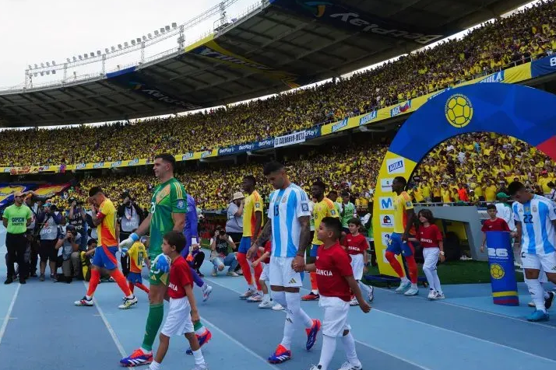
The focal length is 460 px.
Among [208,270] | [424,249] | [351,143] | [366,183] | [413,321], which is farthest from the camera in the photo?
[351,143]

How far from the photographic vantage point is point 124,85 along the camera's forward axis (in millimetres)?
36235

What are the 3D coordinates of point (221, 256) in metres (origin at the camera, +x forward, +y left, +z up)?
(13.39, 1.65, -2.09)

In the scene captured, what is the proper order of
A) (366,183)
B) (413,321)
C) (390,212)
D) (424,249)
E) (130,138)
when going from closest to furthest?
(413,321)
(424,249)
(390,212)
(366,183)
(130,138)

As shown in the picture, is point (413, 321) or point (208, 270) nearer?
point (413, 321)

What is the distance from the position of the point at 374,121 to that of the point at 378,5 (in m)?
5.81

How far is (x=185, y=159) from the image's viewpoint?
37430 millimetres

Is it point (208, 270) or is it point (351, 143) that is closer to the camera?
point (208, 270)

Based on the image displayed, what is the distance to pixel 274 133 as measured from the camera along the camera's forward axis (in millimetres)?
31985

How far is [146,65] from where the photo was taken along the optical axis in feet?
107

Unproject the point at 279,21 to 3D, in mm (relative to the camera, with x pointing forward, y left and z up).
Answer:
(24713, -63, 9040)

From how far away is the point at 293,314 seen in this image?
16.8 ft

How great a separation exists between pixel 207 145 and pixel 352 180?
54.4ft

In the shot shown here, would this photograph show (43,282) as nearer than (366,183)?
Yes

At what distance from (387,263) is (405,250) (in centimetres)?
93

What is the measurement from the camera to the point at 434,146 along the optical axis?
8.91 metres

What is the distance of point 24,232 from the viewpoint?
32.1 feet

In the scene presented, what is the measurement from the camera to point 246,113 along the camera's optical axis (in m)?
36.6

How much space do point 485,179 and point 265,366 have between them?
13.6 meters

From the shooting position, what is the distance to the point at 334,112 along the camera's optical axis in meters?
28.4

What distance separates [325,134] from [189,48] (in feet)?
34.9

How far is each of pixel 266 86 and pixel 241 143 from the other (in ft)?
16.8

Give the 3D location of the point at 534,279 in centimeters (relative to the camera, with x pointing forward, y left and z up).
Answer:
(668, -364, -133)
